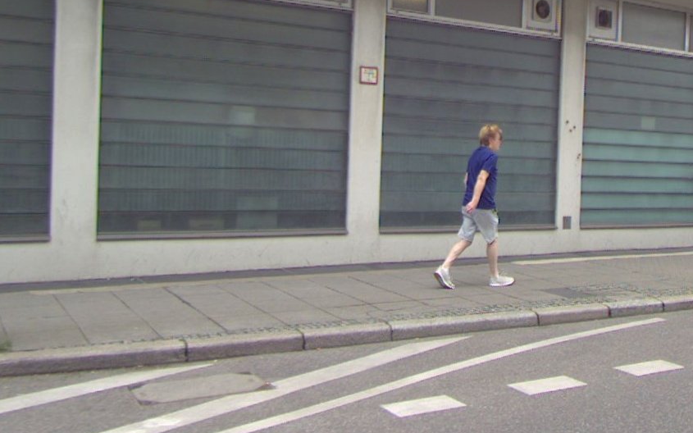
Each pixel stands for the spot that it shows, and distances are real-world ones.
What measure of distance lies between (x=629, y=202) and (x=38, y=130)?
27.9 feet

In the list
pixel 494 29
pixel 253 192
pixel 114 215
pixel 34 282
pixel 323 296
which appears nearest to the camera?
pixel 323 296

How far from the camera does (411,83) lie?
10.4 m

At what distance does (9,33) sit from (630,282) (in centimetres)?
692

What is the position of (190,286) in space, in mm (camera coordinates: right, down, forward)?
(-1493, 646, 8055)

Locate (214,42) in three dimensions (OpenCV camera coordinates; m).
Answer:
(-1.47, -1.90, 9.18)

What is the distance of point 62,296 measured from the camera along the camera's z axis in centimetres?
755

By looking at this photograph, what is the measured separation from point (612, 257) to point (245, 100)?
5154 millimetres

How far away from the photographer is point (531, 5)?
36.6ft

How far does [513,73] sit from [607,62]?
1.72 m

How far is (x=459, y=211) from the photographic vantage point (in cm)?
854

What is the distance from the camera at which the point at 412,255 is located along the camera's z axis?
408 inches

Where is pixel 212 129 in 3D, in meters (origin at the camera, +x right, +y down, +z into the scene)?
(-1.53, -0.98, 9.43)

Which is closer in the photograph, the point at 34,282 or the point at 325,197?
the point at 34,282

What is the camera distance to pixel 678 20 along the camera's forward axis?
12533 mm

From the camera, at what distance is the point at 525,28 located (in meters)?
11.1

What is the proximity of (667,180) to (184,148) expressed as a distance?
308 inches

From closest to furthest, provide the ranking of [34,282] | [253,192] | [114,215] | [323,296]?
[323,296], [34,282], [114,215], [253,192]

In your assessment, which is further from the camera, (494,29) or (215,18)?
(494,29)

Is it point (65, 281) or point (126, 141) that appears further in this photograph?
point (126, 141)

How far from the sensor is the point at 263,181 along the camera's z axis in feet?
32.2

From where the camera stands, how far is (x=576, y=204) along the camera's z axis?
38.8 ft

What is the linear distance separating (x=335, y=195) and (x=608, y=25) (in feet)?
16.6
